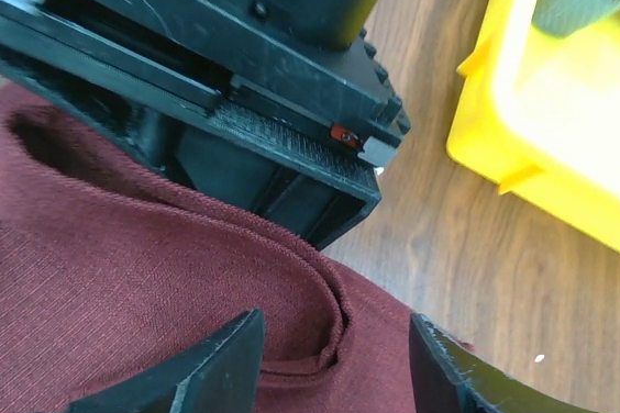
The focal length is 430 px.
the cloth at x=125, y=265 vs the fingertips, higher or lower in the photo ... higher
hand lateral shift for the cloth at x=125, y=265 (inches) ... 3.3 left
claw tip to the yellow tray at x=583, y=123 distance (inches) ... 9.7
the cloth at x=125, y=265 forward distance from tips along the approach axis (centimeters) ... 2.9
